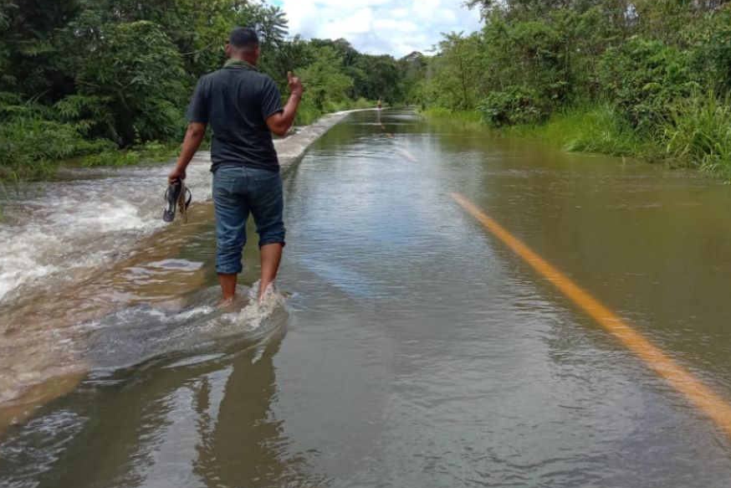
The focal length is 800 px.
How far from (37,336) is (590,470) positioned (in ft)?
10.8

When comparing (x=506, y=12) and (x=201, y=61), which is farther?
(x=506, y=12)

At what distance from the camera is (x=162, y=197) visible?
10.8 metres

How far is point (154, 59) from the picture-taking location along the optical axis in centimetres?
1637

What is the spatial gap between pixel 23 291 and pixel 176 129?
43.8ft

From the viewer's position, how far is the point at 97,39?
16542 mm

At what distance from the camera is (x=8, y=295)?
578cm

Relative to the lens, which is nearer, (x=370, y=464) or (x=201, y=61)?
(x=370, y=464)

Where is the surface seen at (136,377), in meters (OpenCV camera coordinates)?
(-1.16, 0.68, 4.17)

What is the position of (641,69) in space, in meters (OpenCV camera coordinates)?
(6.09, -3.84, 17.17)

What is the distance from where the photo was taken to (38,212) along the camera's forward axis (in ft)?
31.1

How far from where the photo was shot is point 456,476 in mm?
3032

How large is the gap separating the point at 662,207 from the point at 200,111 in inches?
242

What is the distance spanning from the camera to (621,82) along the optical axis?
18134mm

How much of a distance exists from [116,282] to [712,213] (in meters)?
6.43

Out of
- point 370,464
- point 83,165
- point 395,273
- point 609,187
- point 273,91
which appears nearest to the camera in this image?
point 370,464

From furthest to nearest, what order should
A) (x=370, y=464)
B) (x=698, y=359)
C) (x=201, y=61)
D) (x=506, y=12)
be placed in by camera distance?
(x=506, y=12) > (x=201, y=61) > (x=698, y=359) > (x=370, y=464)

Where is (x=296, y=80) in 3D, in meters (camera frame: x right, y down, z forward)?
(-0.45, -1.06, 5.18)

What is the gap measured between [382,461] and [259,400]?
2.85 ft

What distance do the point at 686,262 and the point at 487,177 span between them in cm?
680

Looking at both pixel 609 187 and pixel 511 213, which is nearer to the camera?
pixel 511 213

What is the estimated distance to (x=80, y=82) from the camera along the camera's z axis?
16.4 meters

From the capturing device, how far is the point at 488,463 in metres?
3.13
